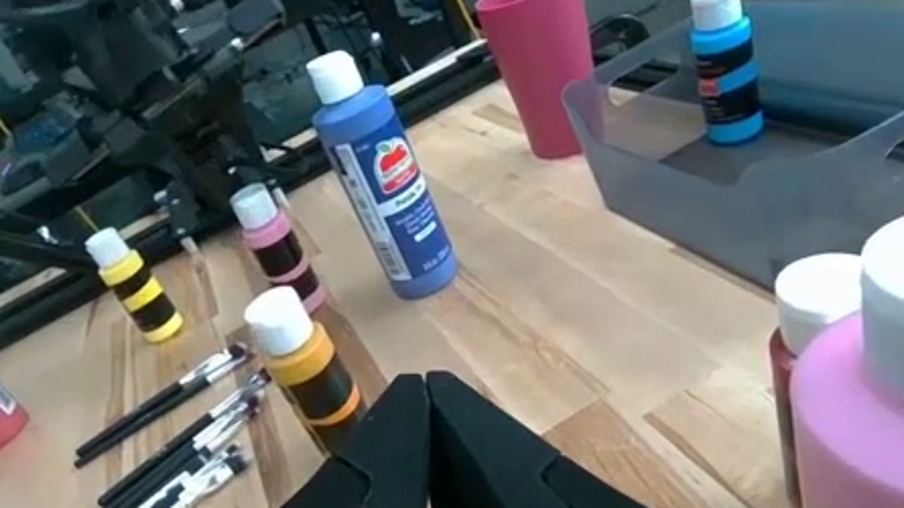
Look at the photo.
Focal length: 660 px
**From the camera's view, can you rule out the blue bottle at (x=354, y=120) being to the left of the red cup at (x=531, y=11)?
1. no
2. yes**
1. no

**Which way, left or right in the camera view, would the blue bottle at (x=354, y=120) need to slide to close the horizontal gap with the red cup at (x=531, y=11)?
1. right
2. left**
1. right

